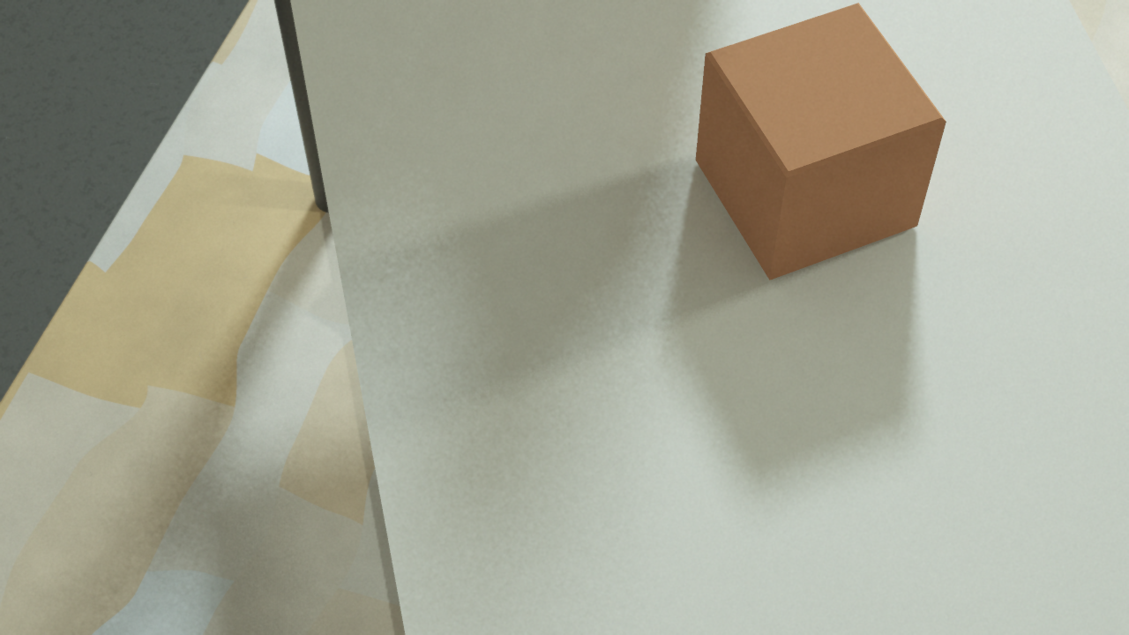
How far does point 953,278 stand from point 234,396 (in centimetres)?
49.5

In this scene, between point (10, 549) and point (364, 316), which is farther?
point (10, 549)

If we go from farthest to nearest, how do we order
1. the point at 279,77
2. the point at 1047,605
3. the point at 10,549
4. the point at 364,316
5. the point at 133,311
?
the point at 279,77
the point at 133,311
the point at 10,549
the point at 364,316
the point at 1047,605

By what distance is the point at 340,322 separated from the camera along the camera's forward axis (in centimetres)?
84.6

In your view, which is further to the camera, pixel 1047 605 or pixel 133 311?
pixel 133 311

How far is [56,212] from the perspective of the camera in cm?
169.3

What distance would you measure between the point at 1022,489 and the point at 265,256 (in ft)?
1.857

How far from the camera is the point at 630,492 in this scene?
0.367 metres

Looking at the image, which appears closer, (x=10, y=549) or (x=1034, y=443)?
(x=1034, y=443)

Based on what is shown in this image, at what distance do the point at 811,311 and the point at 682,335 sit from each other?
31 millimetres

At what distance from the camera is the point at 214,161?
0.904 metres

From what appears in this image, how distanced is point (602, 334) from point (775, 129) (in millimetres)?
62

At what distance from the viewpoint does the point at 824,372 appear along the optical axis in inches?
15.13

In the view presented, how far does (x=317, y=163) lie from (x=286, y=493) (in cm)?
17.1

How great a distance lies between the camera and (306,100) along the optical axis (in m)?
0.812

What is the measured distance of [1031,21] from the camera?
445 millimetres

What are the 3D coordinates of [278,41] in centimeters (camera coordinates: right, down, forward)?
(-16.1, -15.6, 95.4)

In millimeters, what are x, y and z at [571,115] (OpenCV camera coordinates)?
(2, -51, 428)

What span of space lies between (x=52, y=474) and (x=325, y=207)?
0.639 feet

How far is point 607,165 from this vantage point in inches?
16.49

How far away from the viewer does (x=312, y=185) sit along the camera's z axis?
34.38 inches

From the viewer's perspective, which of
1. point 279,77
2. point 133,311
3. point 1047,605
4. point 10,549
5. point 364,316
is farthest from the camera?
point 279,77

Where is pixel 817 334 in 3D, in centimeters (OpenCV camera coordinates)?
(5.8, 0.4, 39.0)
